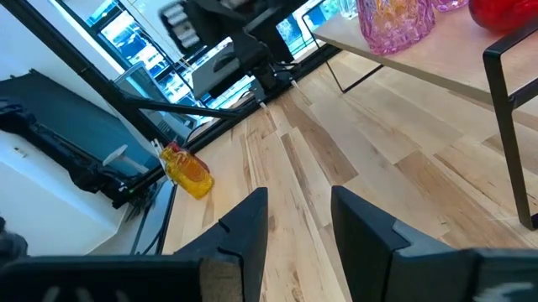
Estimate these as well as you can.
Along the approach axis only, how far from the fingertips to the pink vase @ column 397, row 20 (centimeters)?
About 19.8 centimetres
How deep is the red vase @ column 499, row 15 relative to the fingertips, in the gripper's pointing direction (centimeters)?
About 12.3 centimetres
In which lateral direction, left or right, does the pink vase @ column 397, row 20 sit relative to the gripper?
Right
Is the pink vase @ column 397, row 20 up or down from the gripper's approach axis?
Up
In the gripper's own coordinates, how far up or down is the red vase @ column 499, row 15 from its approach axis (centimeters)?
Up by 7.9 centimetres
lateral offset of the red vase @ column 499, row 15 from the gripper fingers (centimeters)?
Right by 15.2 centimetres
